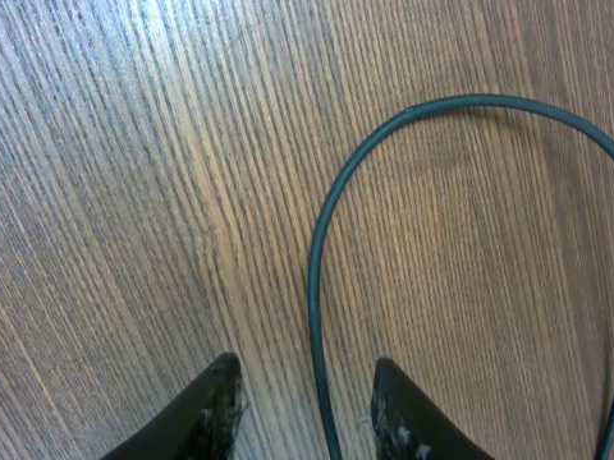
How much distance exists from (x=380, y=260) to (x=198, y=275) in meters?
0.063

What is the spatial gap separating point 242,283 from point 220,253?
0.041 feet

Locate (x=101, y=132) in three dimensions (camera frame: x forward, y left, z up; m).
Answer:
(0.121, 0.060, 0.029)

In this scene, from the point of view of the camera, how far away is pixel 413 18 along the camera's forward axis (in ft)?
0.454

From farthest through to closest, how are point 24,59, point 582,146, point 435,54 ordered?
point 582,146 > point 435,54 > point 24,59

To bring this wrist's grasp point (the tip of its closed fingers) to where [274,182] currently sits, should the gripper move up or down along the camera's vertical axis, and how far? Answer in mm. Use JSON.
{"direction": "up", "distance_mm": 50}

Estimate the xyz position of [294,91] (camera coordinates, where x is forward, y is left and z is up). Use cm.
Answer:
(13.3, 0.4, 4.4)

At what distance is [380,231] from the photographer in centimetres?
14.8

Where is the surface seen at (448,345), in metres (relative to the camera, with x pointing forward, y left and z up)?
(0.162, -0.056, -0.046)

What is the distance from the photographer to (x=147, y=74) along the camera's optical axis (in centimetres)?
12.2

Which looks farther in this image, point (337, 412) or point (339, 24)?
point (337, 412)

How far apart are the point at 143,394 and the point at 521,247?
149 mm

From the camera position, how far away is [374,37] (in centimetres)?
13.6

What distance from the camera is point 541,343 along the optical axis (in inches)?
6.85

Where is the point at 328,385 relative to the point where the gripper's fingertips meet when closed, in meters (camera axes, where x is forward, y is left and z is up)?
(0.057, -0.008, -0.023)

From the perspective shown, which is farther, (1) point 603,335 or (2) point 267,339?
(1) point 603,335

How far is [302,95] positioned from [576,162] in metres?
0.115

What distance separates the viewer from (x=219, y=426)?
0.077m

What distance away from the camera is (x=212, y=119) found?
12.8 centimetres

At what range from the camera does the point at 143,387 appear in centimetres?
13.6

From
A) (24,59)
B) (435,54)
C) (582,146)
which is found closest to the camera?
(24,59)

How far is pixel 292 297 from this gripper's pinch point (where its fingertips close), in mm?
50

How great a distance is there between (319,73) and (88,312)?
10.4 cm

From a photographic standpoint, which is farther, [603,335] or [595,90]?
[603,335]

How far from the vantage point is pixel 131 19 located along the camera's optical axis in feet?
0.388

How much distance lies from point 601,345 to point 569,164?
8.5cm

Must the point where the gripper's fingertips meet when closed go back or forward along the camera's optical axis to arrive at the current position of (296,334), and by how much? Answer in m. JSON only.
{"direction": "forward", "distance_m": 0.051}
